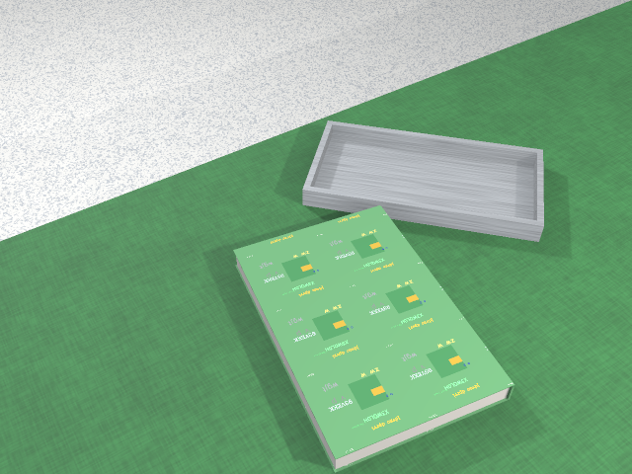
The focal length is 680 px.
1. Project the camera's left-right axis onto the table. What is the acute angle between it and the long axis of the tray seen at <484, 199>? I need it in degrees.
13
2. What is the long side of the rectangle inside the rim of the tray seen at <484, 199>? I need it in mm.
228
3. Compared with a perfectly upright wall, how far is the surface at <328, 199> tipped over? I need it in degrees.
0
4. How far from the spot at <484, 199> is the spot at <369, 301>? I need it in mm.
198
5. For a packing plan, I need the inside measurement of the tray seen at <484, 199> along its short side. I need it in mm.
110
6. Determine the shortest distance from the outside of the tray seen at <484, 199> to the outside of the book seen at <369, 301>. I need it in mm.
5
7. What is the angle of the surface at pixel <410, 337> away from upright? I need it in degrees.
90
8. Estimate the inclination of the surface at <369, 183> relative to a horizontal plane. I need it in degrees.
0
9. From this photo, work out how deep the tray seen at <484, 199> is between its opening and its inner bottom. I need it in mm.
15
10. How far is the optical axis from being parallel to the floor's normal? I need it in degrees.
45
